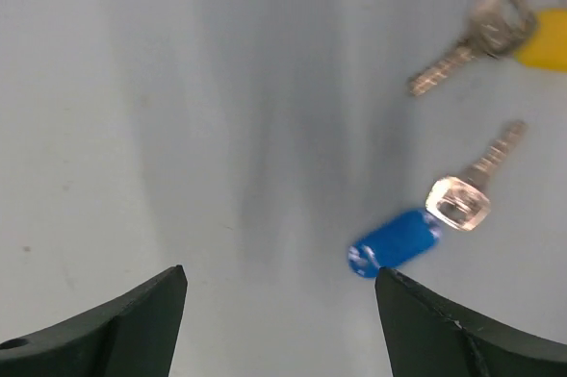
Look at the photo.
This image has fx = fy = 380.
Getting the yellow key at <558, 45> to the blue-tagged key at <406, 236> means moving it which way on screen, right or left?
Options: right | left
left
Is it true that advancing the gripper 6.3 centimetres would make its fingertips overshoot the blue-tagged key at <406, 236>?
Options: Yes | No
Yes
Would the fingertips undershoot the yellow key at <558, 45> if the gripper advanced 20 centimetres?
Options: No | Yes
No
